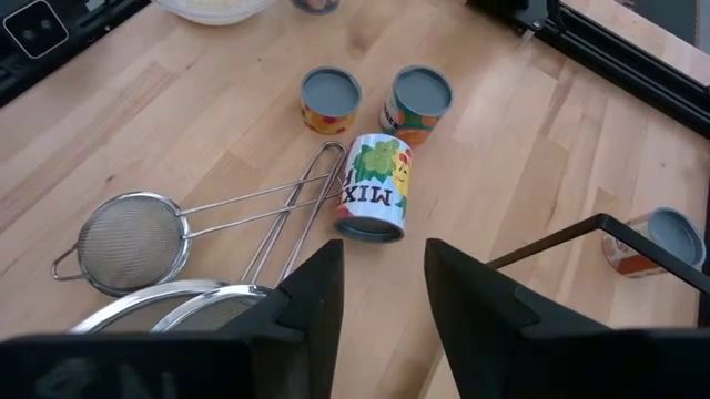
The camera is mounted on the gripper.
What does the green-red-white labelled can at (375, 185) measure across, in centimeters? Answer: Maybe 5.9 cm.
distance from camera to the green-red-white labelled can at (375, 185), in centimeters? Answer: 30.7 cm from the camera.
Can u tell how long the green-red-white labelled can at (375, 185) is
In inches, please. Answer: Maybe 4.0 in.
